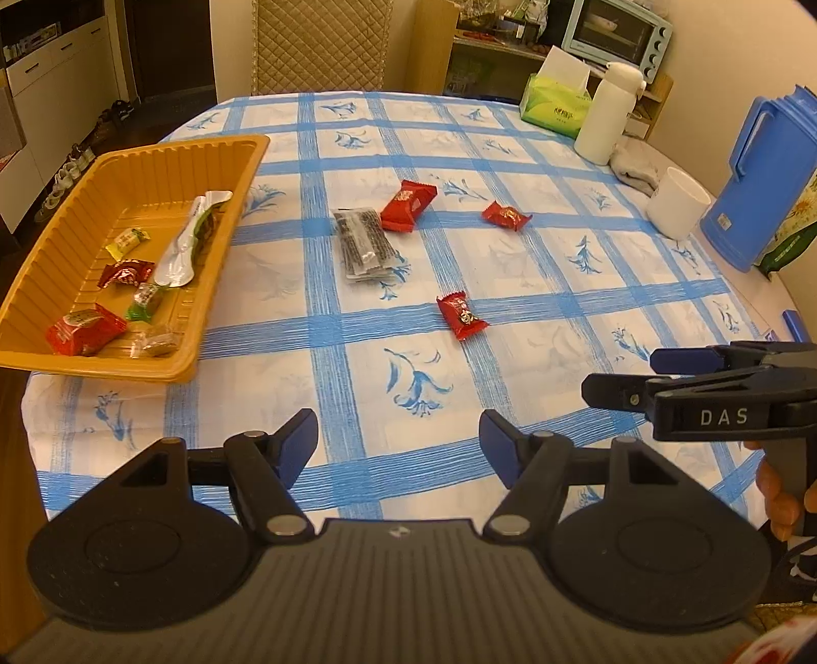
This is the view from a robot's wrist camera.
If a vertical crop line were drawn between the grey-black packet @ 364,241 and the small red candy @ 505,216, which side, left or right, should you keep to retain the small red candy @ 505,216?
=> right
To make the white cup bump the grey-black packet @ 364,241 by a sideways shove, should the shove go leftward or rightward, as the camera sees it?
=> leftward
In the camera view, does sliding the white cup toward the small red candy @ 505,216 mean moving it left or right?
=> left
